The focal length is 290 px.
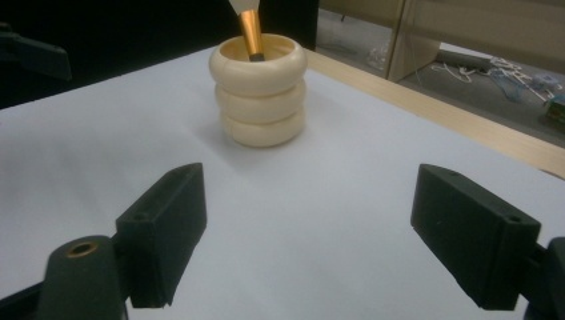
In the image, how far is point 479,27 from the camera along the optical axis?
1330mm

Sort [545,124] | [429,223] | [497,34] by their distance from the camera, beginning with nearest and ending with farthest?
[429,223] < [497,34] < [545,124]

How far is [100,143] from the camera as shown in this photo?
0.350 meters

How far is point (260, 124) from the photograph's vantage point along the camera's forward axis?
1.022ft

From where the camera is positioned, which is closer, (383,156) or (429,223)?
(429,223)

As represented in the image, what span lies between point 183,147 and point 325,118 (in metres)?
0.183

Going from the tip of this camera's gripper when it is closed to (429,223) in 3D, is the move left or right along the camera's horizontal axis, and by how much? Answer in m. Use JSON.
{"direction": "right", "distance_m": 0.037}

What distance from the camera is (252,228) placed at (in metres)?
0.256

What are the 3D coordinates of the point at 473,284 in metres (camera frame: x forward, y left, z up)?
(0.072, -0.048, -0.031)

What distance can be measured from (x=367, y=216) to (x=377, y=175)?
5.7cm

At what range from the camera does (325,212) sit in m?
0.266

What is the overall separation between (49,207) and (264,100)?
232mm

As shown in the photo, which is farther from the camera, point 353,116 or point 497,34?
point 497,34

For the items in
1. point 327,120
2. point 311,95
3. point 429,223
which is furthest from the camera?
point 311,95

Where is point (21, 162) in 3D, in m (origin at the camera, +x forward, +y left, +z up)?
(0.326, 0.295, -0.002)

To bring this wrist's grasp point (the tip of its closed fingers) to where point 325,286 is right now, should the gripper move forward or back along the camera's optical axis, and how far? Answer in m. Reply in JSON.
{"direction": "forward", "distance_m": 0.104}

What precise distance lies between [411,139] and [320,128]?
4.26 inches

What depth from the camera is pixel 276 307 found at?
0.675 ft

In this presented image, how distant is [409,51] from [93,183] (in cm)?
186.6

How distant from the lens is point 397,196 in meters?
0.279

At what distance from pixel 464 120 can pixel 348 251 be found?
29.1 centimetres

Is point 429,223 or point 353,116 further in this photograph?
point 353,116

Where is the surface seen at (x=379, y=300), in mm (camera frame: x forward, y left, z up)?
(207, -70, -101)

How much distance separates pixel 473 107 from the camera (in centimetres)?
164.5

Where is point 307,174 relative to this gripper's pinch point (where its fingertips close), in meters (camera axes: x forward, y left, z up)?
(0.193, -0.018, -0.008)

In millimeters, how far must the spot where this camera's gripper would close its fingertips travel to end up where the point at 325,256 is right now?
144

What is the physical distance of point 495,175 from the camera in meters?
0.297
